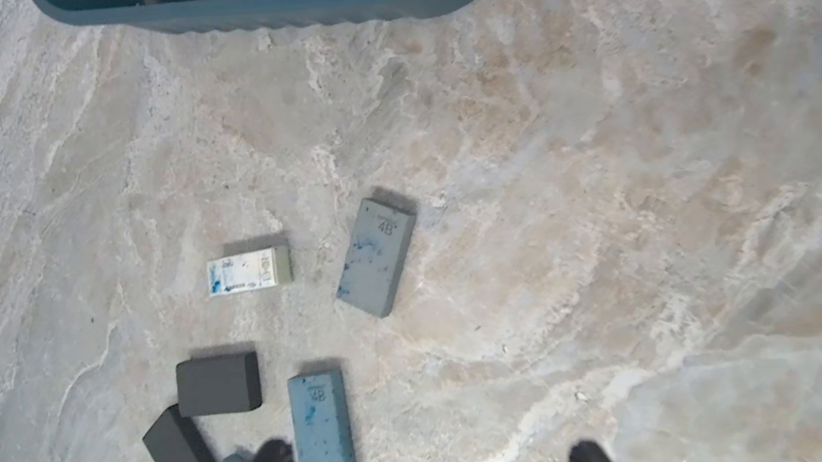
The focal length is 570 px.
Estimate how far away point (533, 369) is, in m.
0.232
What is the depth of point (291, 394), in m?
0.264
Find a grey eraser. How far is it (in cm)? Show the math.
Location: (382, 226)
Edges: (362, 309), (388, 206)
Span in pixels = sqrt((388 - 362)^2 + (309 - 206)^2) = 106 px
Actual span ≈ 4.4 cm
Depth = focal length * actual span / span in pixels = 570 * 4.4 / 106 = 23.7 cm
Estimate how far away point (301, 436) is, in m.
0.260
